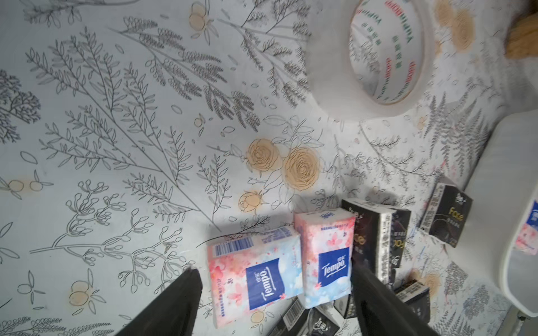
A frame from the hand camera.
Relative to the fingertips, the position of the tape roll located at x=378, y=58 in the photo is higher.
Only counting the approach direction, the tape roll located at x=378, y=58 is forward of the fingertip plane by 159 millimetres.
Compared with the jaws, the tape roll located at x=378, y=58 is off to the right.
